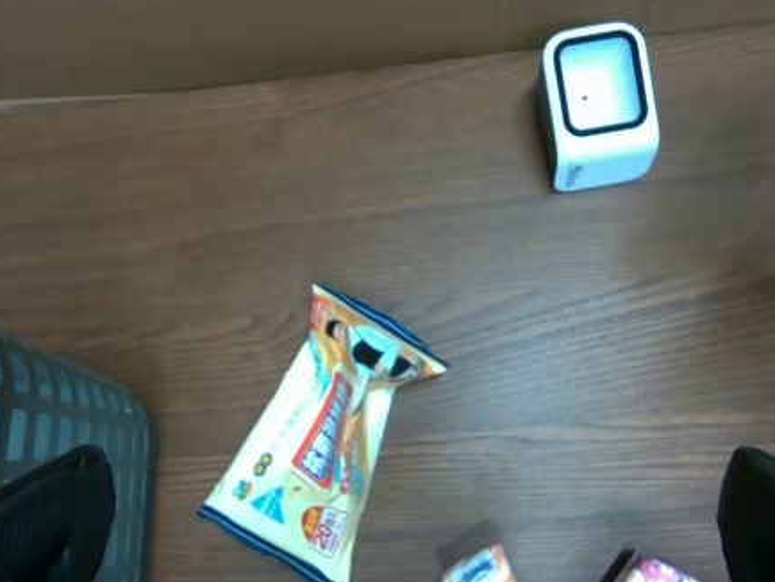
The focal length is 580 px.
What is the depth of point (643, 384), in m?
0.50
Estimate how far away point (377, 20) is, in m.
0.56
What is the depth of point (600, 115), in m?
0.50
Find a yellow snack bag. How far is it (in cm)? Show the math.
Pixel: (286, 498)
Endpoints: (271, 554), (390, 318)
Size in pixels = √((390 − 271)² + (554 − 318)²) = 264 px
Actual size ≈ 21.0 cm
Depth = focal length × actual size ÷ size in pixels = 580 × 21.0 ÷ 264 = 46.1 cm
